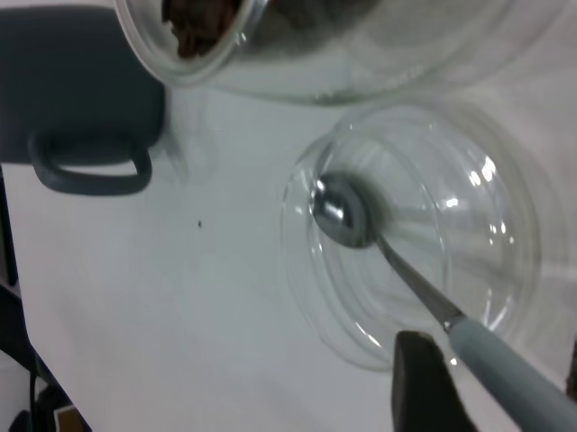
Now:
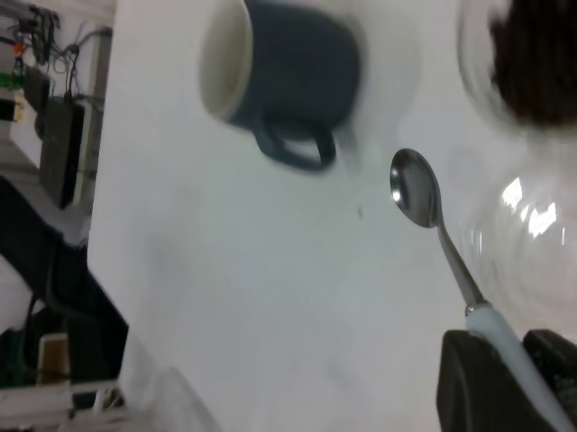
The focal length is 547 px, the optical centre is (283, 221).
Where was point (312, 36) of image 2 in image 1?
[77, 31]
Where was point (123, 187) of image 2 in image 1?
[32, 252]
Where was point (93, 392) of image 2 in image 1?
out of view
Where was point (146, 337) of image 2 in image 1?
[84, 410]
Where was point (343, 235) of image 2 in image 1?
[195, 256]
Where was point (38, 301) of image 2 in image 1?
[38, 380]
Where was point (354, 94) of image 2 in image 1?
[161, 88]
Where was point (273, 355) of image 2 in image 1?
[176, 412]
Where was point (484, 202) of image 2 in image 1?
[296, 181]
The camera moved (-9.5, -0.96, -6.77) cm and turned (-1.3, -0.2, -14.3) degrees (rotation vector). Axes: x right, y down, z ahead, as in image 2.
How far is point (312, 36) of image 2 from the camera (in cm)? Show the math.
In image 1: (77, 31)
Lens distortion: small
Without the rotation = (77, 31) rotated by (1.3, 0.2, 14.3) degrees = (133, -28)
Shift in x = 133 - 312 = -179 px
Pixels from centre = 133 - 283 = -150 px
Depth = (focal length * move right - pixels from centre * move ahead) / shift = (547 * (-9.5) - (-150) * (-6.77)) / (-179) = (-5196.5 - 1015.5) / (-179) = -6212 / (-179) = 34.7 cm
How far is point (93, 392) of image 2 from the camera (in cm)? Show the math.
In image 1: out of view, so can't triangulate
Estimated depth: about 173.1 cm
